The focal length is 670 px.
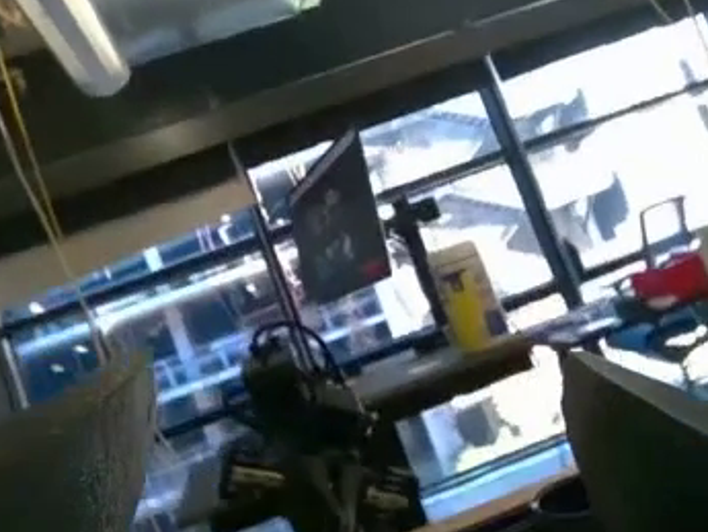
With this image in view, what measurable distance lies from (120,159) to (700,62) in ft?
10.129

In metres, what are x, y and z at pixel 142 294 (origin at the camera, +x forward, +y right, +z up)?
(3.225, -1.049, -0.141)

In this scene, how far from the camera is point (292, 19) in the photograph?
3.278m

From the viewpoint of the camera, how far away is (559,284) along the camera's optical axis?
346.3cm

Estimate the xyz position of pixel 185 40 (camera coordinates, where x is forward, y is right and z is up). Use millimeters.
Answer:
(3096, -802, 1072)

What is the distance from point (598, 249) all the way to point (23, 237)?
112.46 inches

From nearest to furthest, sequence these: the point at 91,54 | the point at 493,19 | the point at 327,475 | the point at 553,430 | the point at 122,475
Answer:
the point at 122,475 < the point at 327,475 < the point at 91,54 < the point at 553,430 < the point at 493,19

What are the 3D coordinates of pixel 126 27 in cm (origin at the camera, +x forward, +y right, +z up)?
(282.8, -99.8, 104.2)

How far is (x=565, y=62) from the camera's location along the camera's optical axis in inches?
142.26

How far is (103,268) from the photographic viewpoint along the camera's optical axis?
317.3 cm

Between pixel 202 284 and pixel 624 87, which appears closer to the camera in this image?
pixel 202 284

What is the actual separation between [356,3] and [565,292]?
1798 mm

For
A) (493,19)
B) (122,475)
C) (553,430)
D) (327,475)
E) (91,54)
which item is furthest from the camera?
(493,19)

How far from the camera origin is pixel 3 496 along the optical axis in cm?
6.0

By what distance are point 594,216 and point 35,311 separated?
111.97 inches

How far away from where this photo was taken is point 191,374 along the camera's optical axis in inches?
126.50

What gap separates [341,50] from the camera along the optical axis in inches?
129.20

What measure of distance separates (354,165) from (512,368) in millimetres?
473

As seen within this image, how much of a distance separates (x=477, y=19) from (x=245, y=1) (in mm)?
1178

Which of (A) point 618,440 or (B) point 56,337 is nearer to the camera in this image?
(A) point 618,440

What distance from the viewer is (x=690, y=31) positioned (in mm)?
3709

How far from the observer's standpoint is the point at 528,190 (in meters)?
3.514
